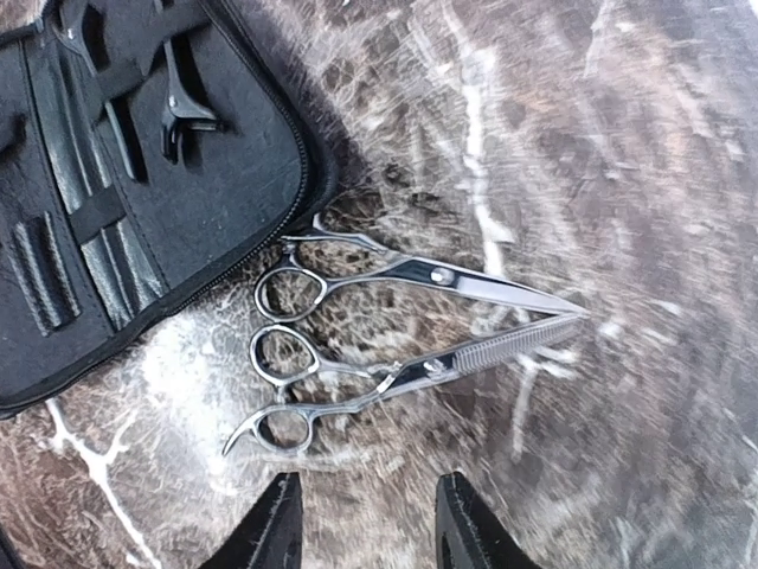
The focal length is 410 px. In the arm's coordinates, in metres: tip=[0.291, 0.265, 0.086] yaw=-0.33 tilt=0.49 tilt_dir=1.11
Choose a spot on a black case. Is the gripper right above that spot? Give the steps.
Black case: pixel (107, 254)
Where the gripper would land: (358, 414)
Offset right in the picture ≈ -0.113 m
Offset up in the picture ≈ 0.069 m
Picture right, in the arm's axes = (cos(yaw), sin(yaw)) = (cos(-0.33), sin(-0.33)) = (0.946, -0.324)
Picture up, in the arm's axes = (-sin(yaw), cos(yaw)) = (0.324, 0.946)
Move = offset right · picture right + offset up · picture up = -0.113 · (0.946, -0.324) + 0.069 · (0.324, 0.946) = (-0.085, 0.102) m
Target = tip + move = (0.291, 0.265) + (-0.085, 0.102) = (0.206, 0.367) m
Distance to move = √((-0.085)² + 0.102²) = 0.133 m
Lined up (within 0.02 m)? 0.133 ≥ 0.02, so no
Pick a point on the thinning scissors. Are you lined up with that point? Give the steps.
Thinning scissors: pixel (475, 356)
Where the gripper would land: (358, 414)
Offset right in the picture ≈ 0.051 m
Offset up in the picture ≈ 0.025 m
Picture right, in the arm's axes = (cos(yaw), sin(yaw)) = (cos(-0.33), sin(-0.33)) = (0.946, -0.324)
Picture up, in the arm's axes = (-sin(yaw), cos(yaw)) = (0.324, 0.946)
Move = offset right · picture right + offset up · picture up = 0.051 · (0.946, -0.324) + 0.025 · (0.324, 0.946) = (0.056, 0.007) m
Target = tip + move = (0.291, 0.265) + (0.056, 0.007) = (0.347, 0.272) m
Distance to move = √(0.056² + 0.007²) = 0.056 m
Lined up (within 0.02 m)? 0.056 ≥ 0.02, so no
